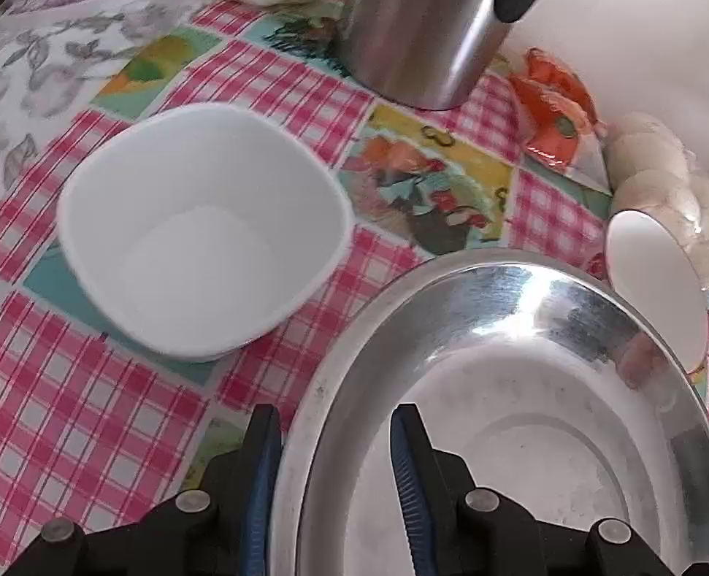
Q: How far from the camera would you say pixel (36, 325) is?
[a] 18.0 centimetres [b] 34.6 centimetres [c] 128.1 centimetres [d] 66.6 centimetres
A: a
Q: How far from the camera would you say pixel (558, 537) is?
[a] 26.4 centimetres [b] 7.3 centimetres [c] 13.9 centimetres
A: b
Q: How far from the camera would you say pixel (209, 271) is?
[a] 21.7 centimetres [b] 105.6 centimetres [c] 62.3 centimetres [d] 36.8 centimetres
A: a
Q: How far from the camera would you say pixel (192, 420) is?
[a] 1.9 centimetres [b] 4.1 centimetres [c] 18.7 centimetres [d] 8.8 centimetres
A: c
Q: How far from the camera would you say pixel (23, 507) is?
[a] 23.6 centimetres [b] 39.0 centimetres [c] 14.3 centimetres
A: c
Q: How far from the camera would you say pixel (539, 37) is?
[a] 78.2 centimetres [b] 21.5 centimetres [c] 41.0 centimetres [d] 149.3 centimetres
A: c
